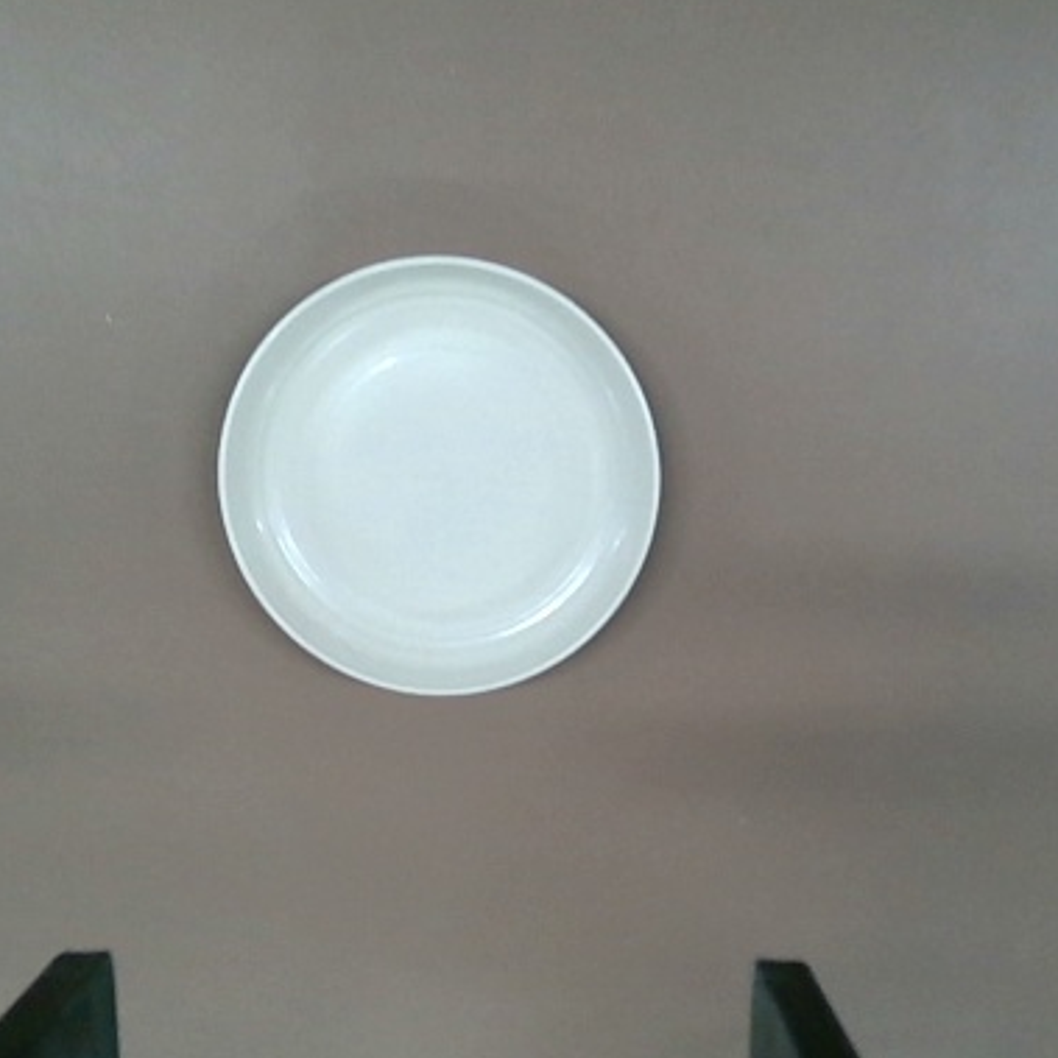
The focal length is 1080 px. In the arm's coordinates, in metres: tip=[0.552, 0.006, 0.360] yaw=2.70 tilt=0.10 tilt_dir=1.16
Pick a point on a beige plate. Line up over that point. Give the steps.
Beige plate: pixel (442, 475)
Where the gripper would land: (481, 554)
Error right in the image ≈ -0.018 m
Error up in the image ≈ 0.038 m
Image right, in the arm's axes = (cos(yaw), sin(yaw)) = (cos(2.70), sin(2.70)) = (-0.904, 0.427)
Image up, in the arm's axes = (-sin(yaw), cos(yaw)) = (-0.427, -0.904)
Move = error right × image right + error up × image up = -0.018 × (-0.904, 0.427) + 0.038 × (-0.427, -0.904) = (0.000, -0.042) m
Goal = tip + move = (0.552, 0.006) + (0.000, -0.042) = (0.552, -0.036) m
Length of the move = √(0.000² + (-0.042)²) = 0.042 m
Lined up before moving (within 0.02 m)? 0.042 ≥ 0.02, so no
